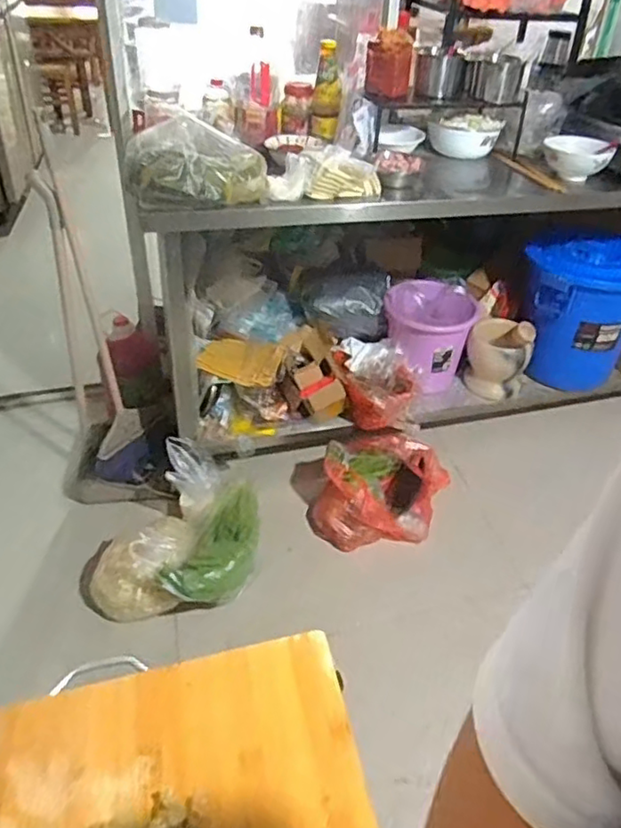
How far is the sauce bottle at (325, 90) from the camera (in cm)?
145.0
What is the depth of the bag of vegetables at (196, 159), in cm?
122.1
